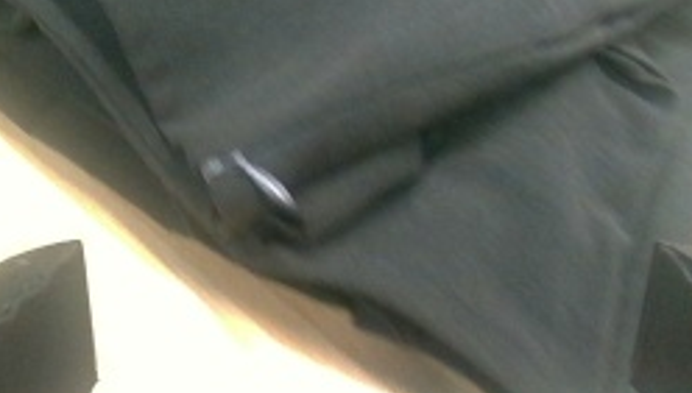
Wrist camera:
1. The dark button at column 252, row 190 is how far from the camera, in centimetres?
16.4
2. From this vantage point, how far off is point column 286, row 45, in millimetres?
183
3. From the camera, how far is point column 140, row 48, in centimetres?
17.4
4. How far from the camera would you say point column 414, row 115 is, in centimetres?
18.0
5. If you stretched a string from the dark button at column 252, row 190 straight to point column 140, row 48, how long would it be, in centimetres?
5.4
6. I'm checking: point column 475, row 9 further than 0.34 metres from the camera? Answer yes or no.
No.
